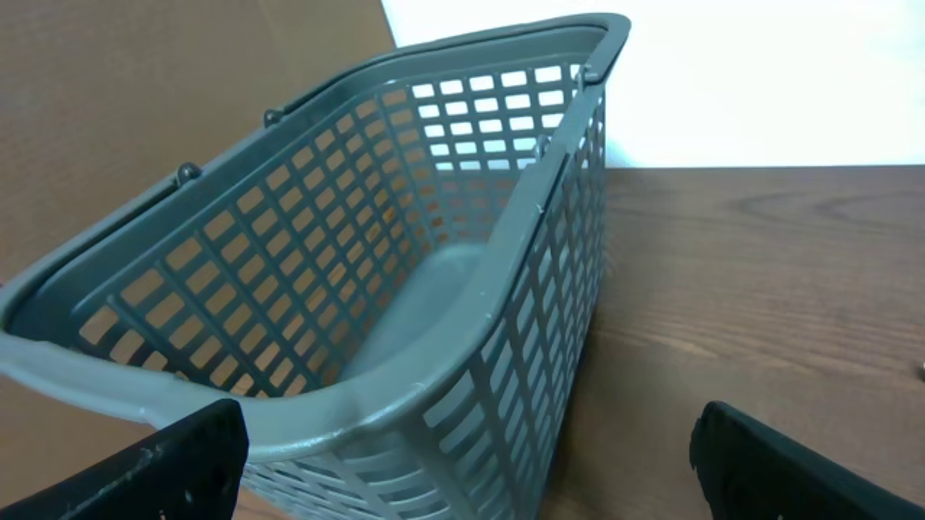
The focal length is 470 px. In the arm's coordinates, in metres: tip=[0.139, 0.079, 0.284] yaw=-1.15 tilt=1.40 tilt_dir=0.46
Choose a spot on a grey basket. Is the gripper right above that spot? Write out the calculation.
Grey basket: pixel (349, 275)
Going straight down, the gripper lands: below the picture
Error right in the picture ≈ -0.168 m
Error up in the picture ≈ 0.324 m
Picture right, in the arm's axes = (cos(yaw), sin(yaw)) = (cos(-1.15), sin(-1.15)) = (0.408, -0.913)
Picture up, in the arm's axes = (-sin(yaw), cos(yaw)) = (0.913, 0.408)
Move = error right × picture right + error up × picture up = -0.168 × (0.408, -0.913) + 0.324 × (0.913, 0.408) = (0.227, 0.286) m
Goal = tip + move = (0.139, 0.079) + (0.227, 0.286) = (0.366, 0.365) m
Length of the move = √(0.227² + 0.286²) = 0.365 m
Lined up (within 0.02 m)? 0.365 ≥ 0.02, so no
